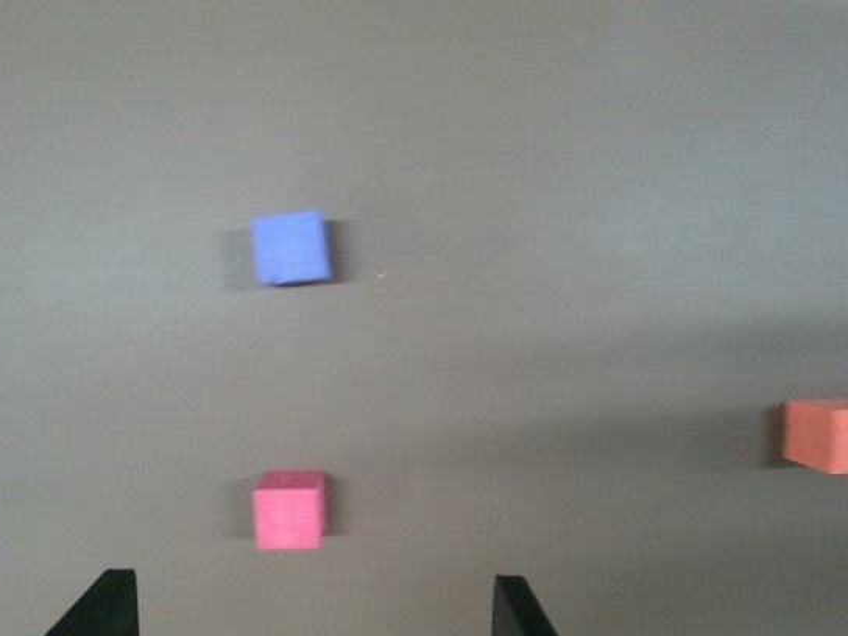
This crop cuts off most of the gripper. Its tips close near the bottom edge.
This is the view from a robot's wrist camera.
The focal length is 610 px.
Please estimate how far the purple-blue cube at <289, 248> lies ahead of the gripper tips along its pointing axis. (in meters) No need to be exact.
Approx. 0.38 meters.
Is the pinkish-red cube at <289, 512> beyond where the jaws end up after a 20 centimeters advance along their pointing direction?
Yep
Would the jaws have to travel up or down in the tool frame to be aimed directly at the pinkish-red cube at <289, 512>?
In gripper coordinates, pointing straight at the pinkish-red cube at <289, 512> requires the gripper to move down.
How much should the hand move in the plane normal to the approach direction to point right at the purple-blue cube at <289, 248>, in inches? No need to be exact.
To center the purple-blue cube at <289, 248> on the tool axis, the gripper moves 2 inches to the left and 6 inches up.
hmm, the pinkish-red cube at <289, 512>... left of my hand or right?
Should be left.
